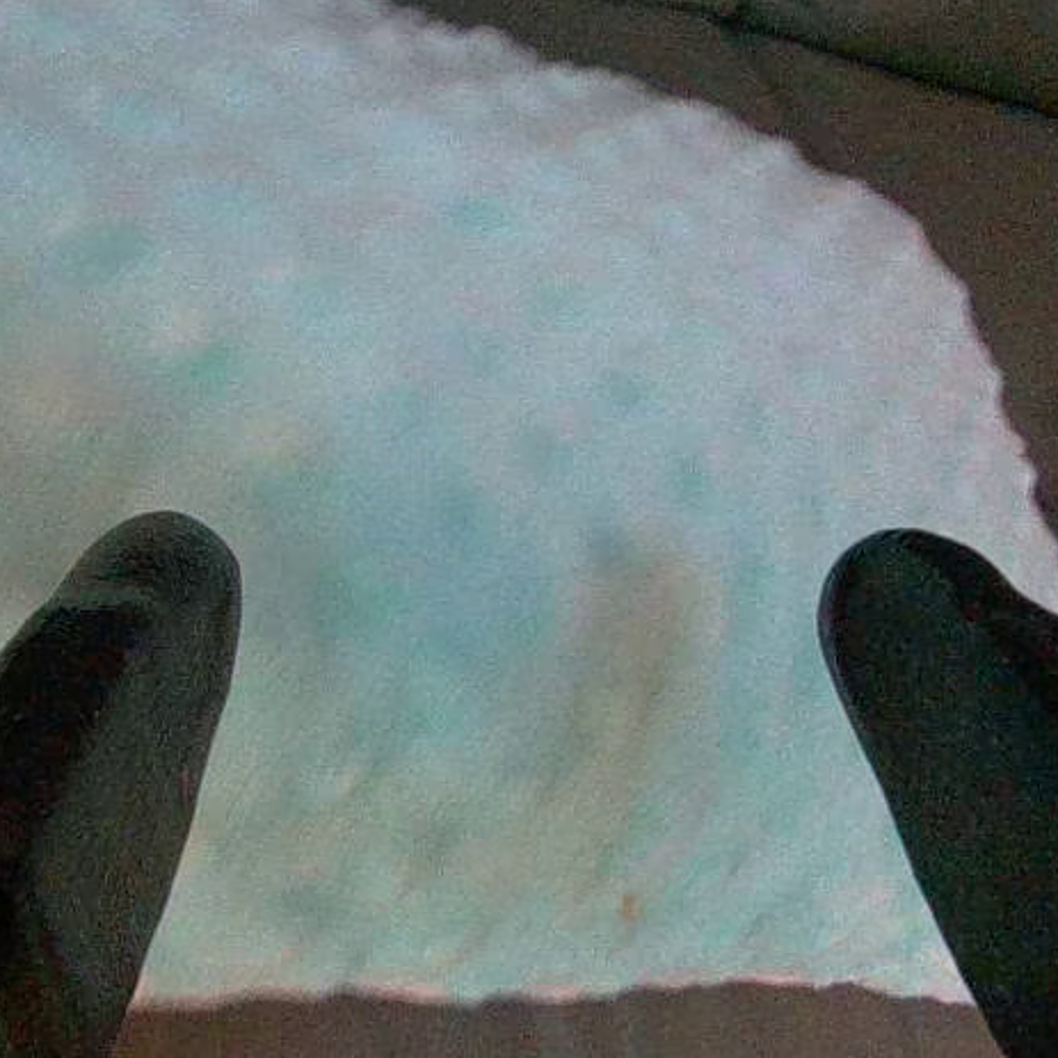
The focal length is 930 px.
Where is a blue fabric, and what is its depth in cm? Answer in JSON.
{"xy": [421, 373], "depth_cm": 13.1}
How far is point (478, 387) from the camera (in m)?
0.134
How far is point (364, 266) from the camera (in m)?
0.134
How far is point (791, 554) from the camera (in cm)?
15.4
